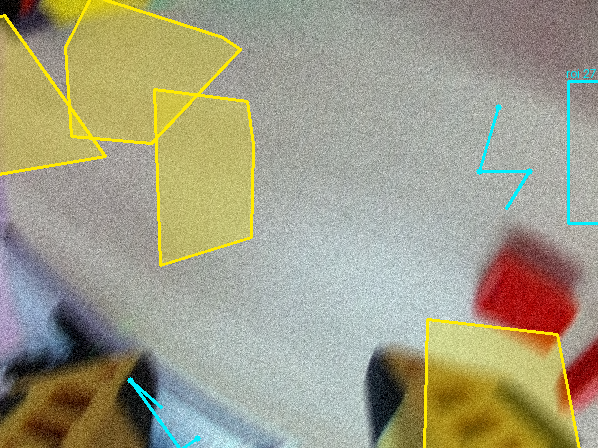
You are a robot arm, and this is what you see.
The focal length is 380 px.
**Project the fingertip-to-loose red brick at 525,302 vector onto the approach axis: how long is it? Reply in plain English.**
48 millimetres or so.

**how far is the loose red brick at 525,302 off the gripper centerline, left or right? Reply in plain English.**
Looks like 142 millimetres to the right.

